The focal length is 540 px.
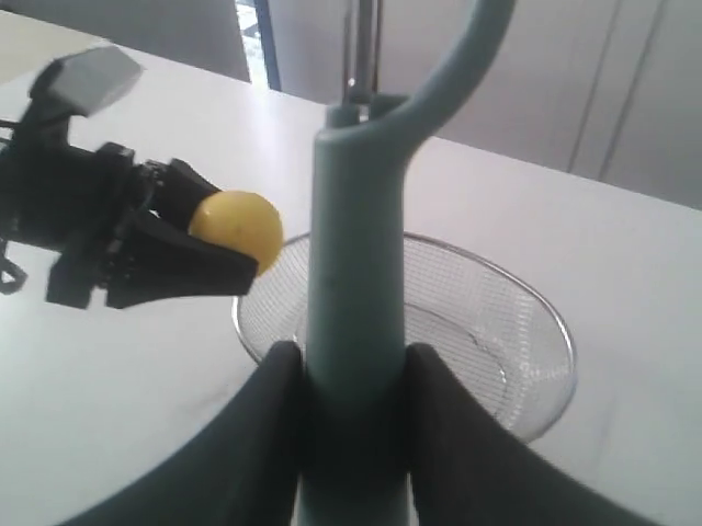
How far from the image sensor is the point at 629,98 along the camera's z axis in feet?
3.475

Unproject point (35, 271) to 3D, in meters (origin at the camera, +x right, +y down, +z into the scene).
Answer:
(-0.368, 0.037, 0.640)

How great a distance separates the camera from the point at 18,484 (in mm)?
454

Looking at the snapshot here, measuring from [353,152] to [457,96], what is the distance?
0.022 m

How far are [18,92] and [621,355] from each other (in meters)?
1.020

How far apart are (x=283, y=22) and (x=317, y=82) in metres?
0.176

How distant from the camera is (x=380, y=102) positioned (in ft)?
0.337

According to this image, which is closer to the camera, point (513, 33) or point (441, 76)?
point (441, 76)

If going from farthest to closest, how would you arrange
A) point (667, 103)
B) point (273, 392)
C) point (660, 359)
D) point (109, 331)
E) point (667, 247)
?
point (667, 103) > point (667, 247) > point (109, 331) > point (660, 359) > point (273, 392)

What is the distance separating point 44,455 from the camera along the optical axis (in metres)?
0.472

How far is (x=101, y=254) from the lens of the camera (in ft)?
0.934

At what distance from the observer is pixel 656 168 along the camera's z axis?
111.5 centimetres

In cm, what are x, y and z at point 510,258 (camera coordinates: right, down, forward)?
(18.3, 2.1, 61.5)

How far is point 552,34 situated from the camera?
3.460 feet

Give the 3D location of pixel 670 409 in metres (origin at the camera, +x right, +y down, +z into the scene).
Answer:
(0.279, 0.147, 0.474)

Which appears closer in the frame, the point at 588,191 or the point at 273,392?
the point at 273,392

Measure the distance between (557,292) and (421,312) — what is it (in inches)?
5.83

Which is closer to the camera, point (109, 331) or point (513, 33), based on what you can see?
point (109, 331)

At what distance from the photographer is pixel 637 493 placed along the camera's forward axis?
0.425 metres

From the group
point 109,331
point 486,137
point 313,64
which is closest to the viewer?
point 109,331

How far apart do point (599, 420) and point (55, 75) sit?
47.7 centimetres

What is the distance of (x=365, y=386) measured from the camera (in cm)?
9.8

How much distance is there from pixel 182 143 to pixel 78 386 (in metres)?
0.417
